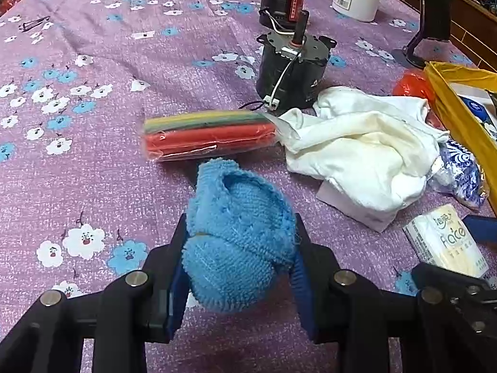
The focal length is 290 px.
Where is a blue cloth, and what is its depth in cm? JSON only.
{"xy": [237, 235], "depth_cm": 8.3}
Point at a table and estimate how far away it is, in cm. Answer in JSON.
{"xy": [17, 158], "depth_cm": 17.9}
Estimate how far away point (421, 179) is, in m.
0.147
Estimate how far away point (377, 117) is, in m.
0.173
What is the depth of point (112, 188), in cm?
17.6
